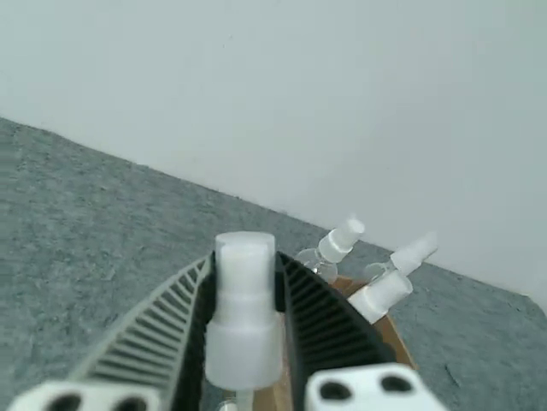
[request] does the camera sit more than 60 cm from pixel [246, 57]
A) Yes
B) No
[reply] B)
[request] how far is pixel [167, 370] from pixel [500, 346] in real life
A) 44 cm
B) 61 cm
[reply] B)
[request] please estimate depth for pixel [132, 140]
A) 24 cm
B) 44 cm
C) 82 cm
[reply] B)
[request] How far would I have to move to get from pixel [149, 227] to pixel [410, 322] in a straight line?
A) 23 cm
B) 34 cm
[reply] B)
[request] how far away is pixel [420, 109] from pixel [132, 140]
A) 17 cm
B) 34 cm
[reply] B)
[request] When you look at this photo, can you tell me which of the two, pixel [410, 322] or pixel [167, 370], is positioned farther away from the camera that took it?
A) pixel [410, 322]
B) pixel [167, 370]
[reply] A)
[request] Quick one: depth of pixel [420, 109]?
A) 5 cm
B) 23 cm
C) 11 cm
D) 47 cm
[reply] D)
[request] What's the camera depth reading for pixel [500, 346]?
A) 55 cm
B) 138 cm
C) 218 cm
D) 87 cm
[reply] A)
